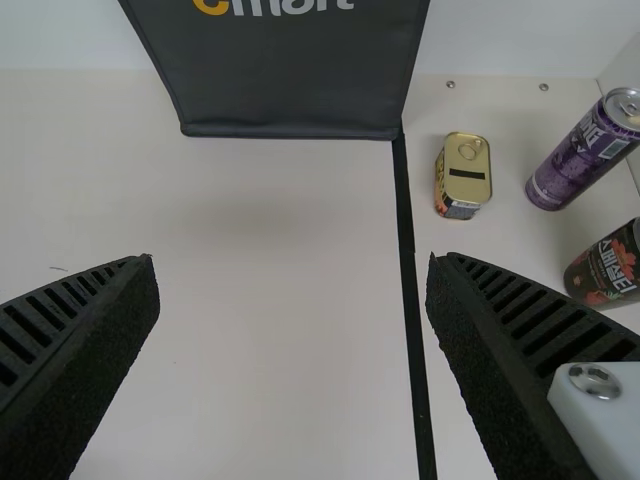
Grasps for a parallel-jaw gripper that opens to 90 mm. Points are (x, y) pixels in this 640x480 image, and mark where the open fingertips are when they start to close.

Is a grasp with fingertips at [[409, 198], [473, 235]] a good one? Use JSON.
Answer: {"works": false, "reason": "slips"}

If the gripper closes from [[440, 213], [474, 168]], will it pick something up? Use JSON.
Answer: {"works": false, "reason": "finger_hits_object"}

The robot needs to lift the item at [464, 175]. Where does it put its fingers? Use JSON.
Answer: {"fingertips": [[426, 175], [490, 205]]}

